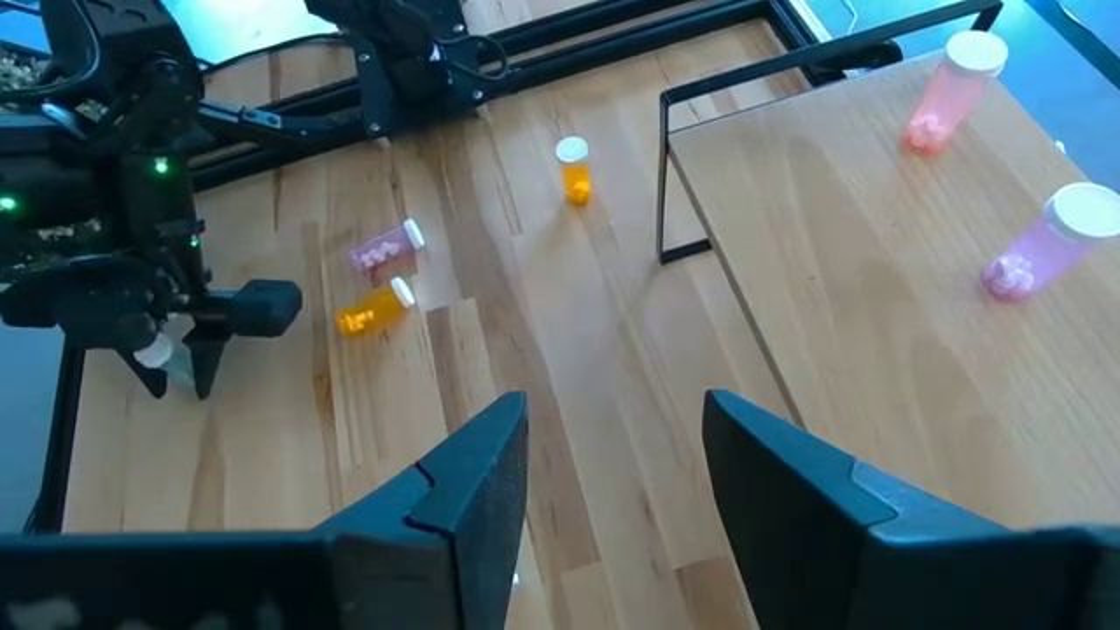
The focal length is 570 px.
[request] Is the pink bottle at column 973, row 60 less than 0.01 metres wide from edge to edge?
A. Yes B. No
[reply] B. No
[request] What should the robot do to move the cap at column 1082, row 207 to where the pink bottle at column 973, row 60 is? Give the distances along the camera's left/right, up/down and forward/back.
A. 0.014 metres left, 0.078 metres up and 0.041 metres forward B. 0.014 metres left, 0.078 metres down and 0.041 metres forward
[reply] A. 0.014 metres left, 0.078 metres up and 0.041 metres forward
